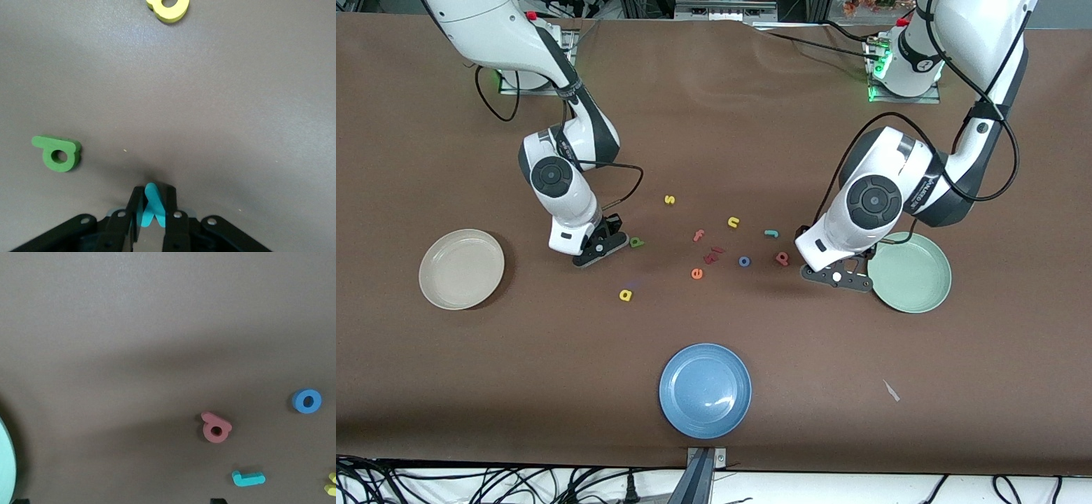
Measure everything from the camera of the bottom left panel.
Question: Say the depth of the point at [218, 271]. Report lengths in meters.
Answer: 0.278 m.

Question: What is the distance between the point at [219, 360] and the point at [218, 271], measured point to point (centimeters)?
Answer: 8.0 cm.

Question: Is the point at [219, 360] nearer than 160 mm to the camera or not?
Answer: Nope.

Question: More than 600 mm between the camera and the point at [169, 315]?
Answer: Nope.

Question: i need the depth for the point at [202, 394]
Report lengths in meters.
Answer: 0.301 m.

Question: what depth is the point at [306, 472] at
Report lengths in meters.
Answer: 0.327 m.

